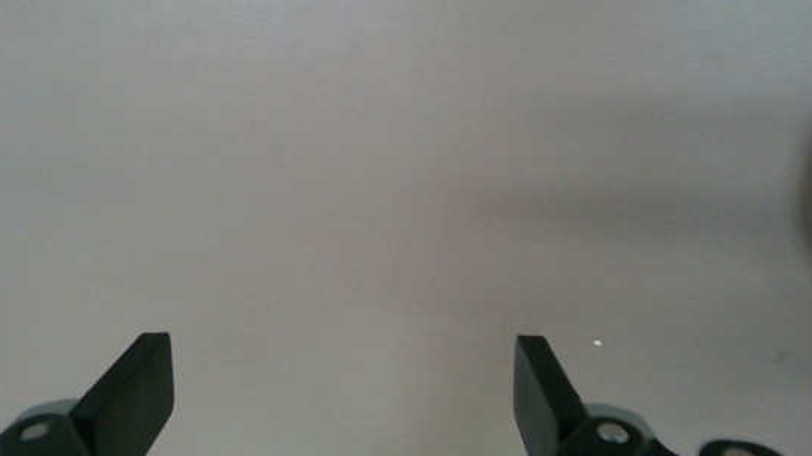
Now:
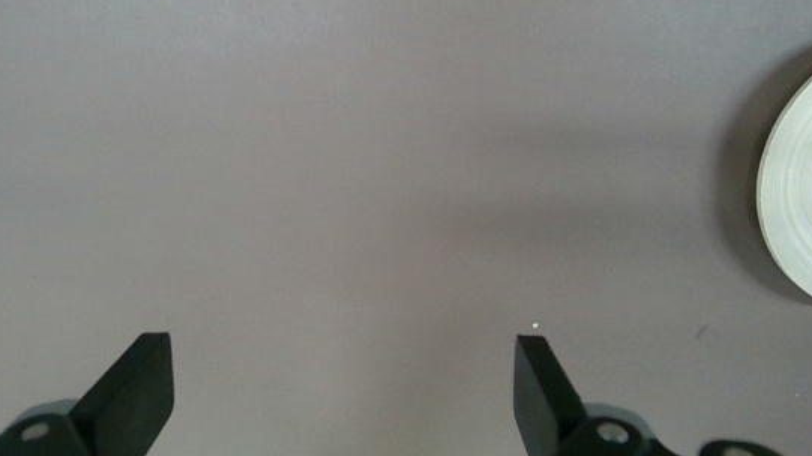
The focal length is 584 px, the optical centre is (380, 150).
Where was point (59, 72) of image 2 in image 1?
[117, 82]
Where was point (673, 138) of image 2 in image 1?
[751, 149]
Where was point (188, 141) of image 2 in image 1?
[242, 150]
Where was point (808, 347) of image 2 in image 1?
out of view
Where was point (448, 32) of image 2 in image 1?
[506, 37]
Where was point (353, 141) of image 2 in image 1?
[407, 151]
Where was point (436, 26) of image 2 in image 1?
[493, 31]
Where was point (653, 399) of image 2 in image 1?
[724, 423]
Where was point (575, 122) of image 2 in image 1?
[643, 131]
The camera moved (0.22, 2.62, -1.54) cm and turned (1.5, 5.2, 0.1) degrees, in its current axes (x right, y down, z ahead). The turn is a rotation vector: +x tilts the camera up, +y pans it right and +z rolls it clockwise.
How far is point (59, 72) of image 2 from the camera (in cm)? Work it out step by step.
Same point in image 1: (117, 82)
Lens distortion: small
Without the rotation = (117, 82) rotated by (-1.5, -5.2, -0.1) degrees = (51, 95)
Disparity in y = 95 - 72 = 23 px
Pixels from centre = 95 - 150 = -55 px
Depth = (focal length × move down - pixels from centre × move ahead) / disparity = (584 × 2.62 - (-55) × (-1.54)) / 23 = (1530.08 - 84.7) / 23 = 1445.38 / 23 = 62.8 cm
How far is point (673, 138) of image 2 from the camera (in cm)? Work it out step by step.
Same point in image 1: (751, 149)
Lens distortion: small
Without the rotation = (751, 149) rotated by (-1.5, -5.2, -0.1) degrees = (681, 163)
Disparity in y = 163 - 138 = 25 px
Pixels from centre = 163 - 150 = 13 px
Depth = (focal length × move down - pixels from centre × move ahead) / disparity = (584 × 2.62 - 13 × (-1.54)) / 25 = (1530.08 - (-20.02)) / 25 = 1550.1 / 25 = 62.0 cm
